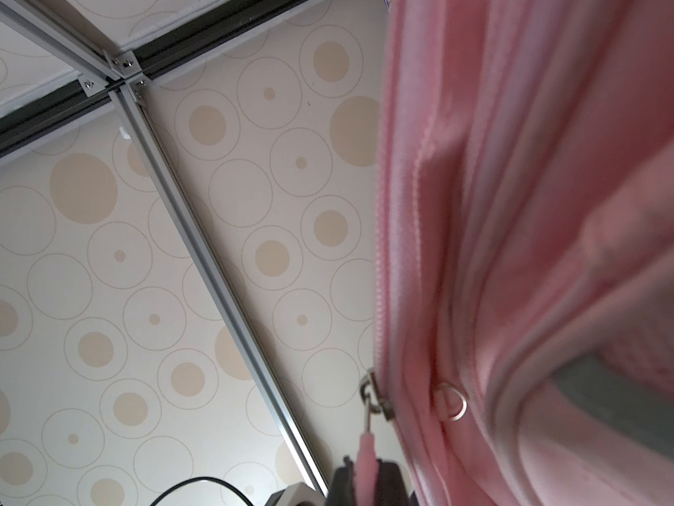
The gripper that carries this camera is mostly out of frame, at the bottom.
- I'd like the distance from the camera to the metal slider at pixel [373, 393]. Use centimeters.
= 8.6
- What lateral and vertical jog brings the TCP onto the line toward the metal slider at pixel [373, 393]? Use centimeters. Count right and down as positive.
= (0.2, -2.8)
